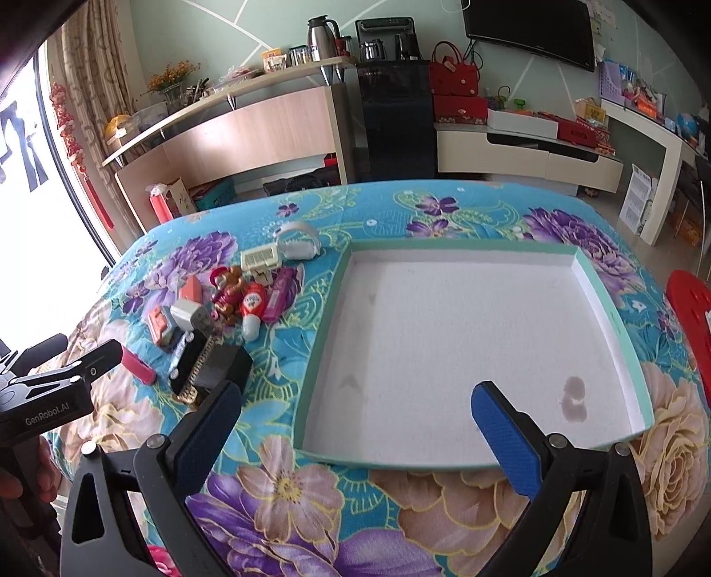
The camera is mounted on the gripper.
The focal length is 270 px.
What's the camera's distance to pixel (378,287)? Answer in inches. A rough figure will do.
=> 11 inches
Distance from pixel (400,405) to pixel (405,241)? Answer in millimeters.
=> 178 millimeters
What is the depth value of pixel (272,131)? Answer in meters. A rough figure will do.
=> 1.23 meters
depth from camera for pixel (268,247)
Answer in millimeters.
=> 335 millimeters
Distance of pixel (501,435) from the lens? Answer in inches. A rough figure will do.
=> 3 inches
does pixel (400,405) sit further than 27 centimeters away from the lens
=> no
